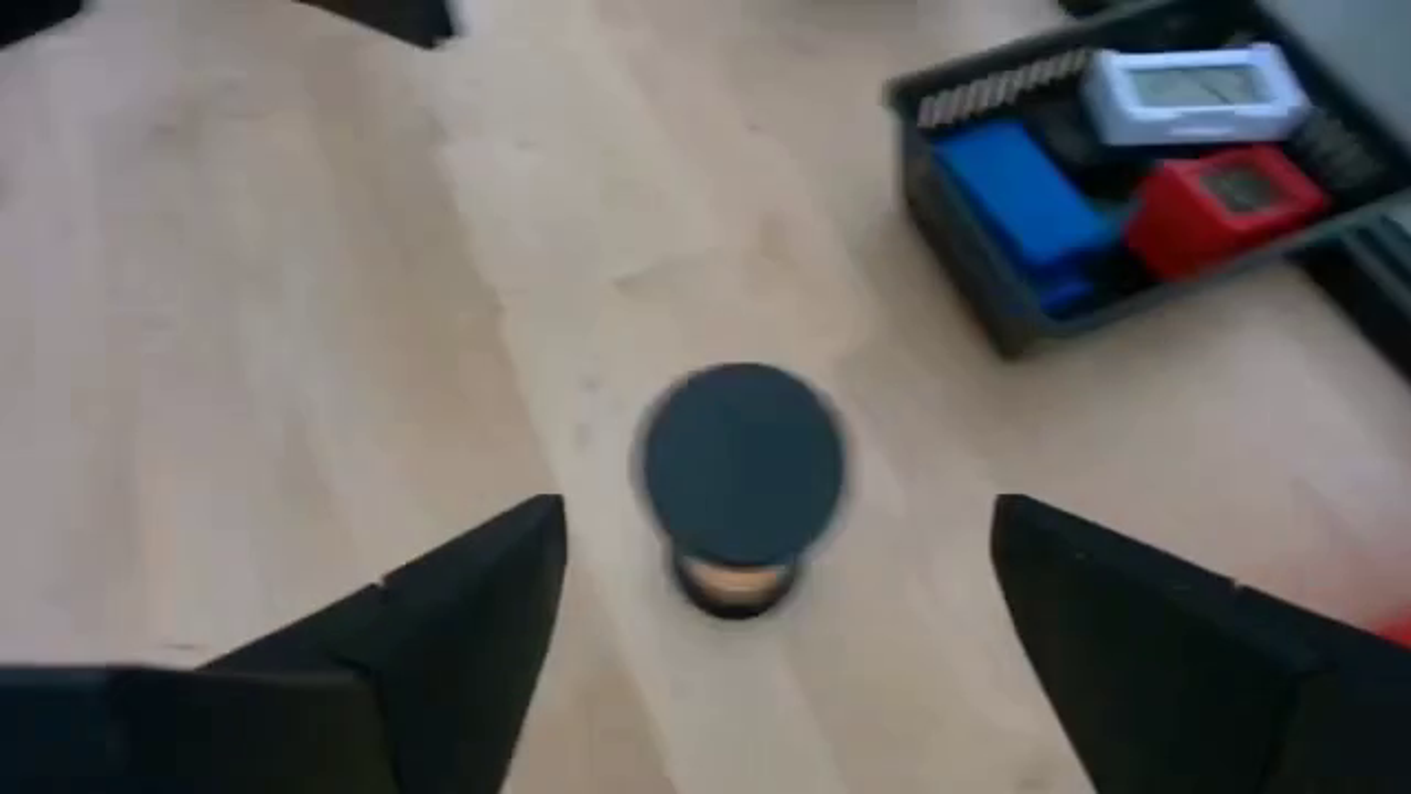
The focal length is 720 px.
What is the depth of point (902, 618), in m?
0.231
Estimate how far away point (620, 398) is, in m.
0.261
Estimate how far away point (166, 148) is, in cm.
30.5
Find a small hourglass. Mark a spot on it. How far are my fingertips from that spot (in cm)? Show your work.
Where the fingertips would meet: at (776, 525), depth ~ 10.9 cm
Small hourglass: at (744, 486), depth ~ 14.7 cm
Forward = object depth - fingertip depth = 14.7 - 10.9 = 3.8 cm
Right of the fingertips ~ -0.3 cm
Down from the fingertips ~ -0.1 cm
Distance = sqrt(forward**2 + right**2 + down**2) = sqrt(3.8**2 + (-0.3)**2 + (-0.1)**2) = 3.8 cm
